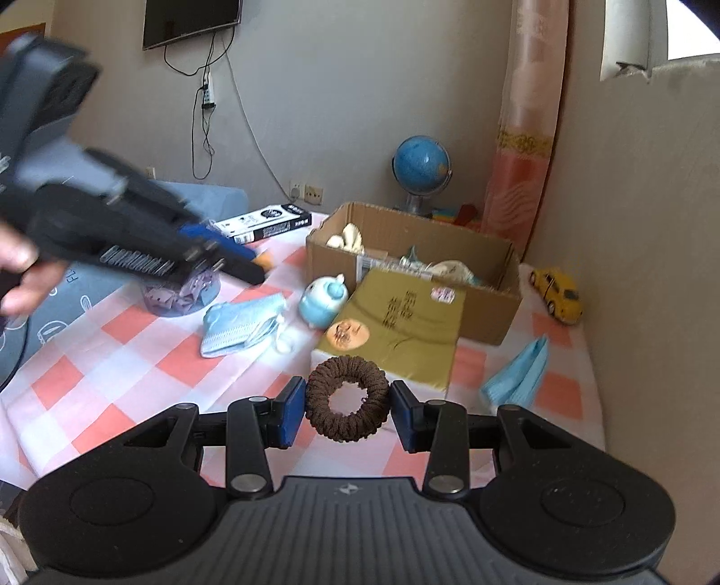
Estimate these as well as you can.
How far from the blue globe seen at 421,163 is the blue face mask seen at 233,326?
Roughly 94.9 centimeters in a straight line.
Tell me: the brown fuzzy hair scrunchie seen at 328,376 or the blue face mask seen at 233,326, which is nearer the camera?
The brown fuzzy hair scrunchie sits closer.
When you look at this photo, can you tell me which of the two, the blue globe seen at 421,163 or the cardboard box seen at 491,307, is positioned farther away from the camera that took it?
The blue globe is deeper.
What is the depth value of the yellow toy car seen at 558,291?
37.9 centimeters, roughly.
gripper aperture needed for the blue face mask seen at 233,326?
I'd put it at 4.2 centimeters.
